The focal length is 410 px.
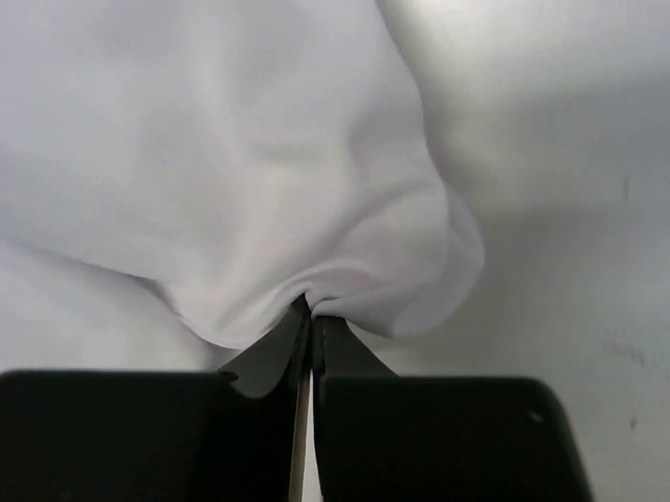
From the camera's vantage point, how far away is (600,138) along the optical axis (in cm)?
13.7

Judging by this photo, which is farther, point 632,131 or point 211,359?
point 211,359

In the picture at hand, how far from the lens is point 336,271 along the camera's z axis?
0.15m

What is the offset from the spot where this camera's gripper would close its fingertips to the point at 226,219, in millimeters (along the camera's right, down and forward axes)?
(-37, -32, 14)

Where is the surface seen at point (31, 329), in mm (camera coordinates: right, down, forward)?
(-146, 35, 194)

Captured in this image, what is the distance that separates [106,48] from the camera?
15.6 cm

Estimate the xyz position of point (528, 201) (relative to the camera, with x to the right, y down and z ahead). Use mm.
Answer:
(72, -21, 152)

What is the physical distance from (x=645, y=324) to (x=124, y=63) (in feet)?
0.74

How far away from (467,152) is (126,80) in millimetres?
134

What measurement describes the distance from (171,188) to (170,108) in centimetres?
3.1

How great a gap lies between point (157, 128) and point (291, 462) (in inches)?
5.58

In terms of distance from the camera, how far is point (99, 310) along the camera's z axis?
19.0 centimetres

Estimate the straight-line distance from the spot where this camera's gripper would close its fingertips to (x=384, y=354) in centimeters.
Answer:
4.8

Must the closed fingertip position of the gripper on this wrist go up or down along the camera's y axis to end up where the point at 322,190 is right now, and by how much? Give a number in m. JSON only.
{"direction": "up", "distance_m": 0.040}

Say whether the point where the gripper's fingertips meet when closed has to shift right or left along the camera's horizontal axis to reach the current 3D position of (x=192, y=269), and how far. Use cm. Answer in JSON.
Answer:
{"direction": "left", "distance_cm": 5.4}

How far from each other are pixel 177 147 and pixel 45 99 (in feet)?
0.19

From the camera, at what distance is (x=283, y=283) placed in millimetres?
155

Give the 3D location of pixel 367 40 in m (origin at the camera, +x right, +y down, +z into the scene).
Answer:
(0.011, -0.071, 0.133)

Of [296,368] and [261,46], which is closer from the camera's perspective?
[296,368]

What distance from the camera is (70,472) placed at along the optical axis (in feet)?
0.10

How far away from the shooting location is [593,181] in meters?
0.14

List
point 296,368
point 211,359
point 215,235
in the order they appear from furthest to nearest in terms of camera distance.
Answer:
point 211,359, point 215,235, point 296,368

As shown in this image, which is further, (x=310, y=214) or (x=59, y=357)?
(x=59, y=357)

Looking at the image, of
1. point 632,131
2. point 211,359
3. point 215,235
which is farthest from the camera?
point 211,359

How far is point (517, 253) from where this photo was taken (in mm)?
161

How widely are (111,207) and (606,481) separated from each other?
0.831 feet

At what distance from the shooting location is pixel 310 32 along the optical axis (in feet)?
0.45
